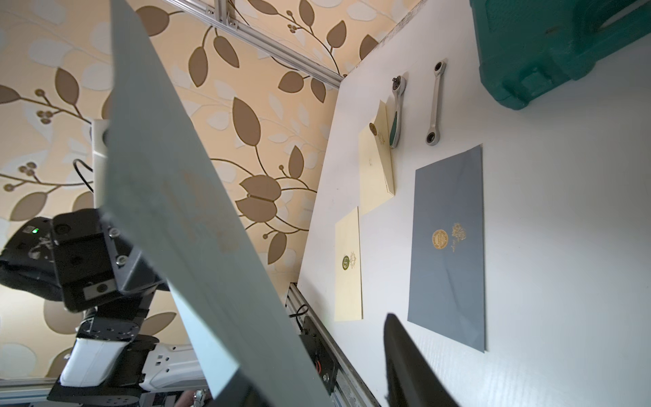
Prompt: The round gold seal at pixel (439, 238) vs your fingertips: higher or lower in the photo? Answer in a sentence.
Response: In the photo, the round gold seal at pixel (439, 238) appears higher than the fingertips.

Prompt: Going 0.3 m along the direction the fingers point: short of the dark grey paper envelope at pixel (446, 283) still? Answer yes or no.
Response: No

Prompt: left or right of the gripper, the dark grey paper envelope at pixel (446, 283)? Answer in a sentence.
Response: The dark grey paper envelope at pixel (446, 283) lies to the gripper's right.

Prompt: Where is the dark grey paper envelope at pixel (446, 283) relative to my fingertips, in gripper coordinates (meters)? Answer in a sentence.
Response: In the end effector's own frame, reaching the dark grey paper envelope at pixel (446, 283) takes a move of 0.145 m right, 0.131 m down and 0.154 m forward.

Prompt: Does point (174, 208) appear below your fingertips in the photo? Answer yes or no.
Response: No.

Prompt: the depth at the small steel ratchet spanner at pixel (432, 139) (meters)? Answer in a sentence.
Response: The depth of the small steel ratchet spanner at pixel (432, 139) is 0.362 m.

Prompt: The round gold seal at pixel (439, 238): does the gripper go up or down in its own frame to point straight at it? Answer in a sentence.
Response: In the tool frame, pointing straight at the round gold seal at pixel (439, 238) requires the gripper to move down.

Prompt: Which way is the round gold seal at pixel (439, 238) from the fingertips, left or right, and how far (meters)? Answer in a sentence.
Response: Seen from the wrist camera, the round gold seal at pixel (439, 238) is offset from the fingertips by 0.147 m right.

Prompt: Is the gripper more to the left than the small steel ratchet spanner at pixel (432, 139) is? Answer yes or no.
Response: Yes

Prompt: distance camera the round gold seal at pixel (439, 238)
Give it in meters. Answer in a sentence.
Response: The distance between the lens and the round gold seal at pixel (439, 238) is 0.314 m.

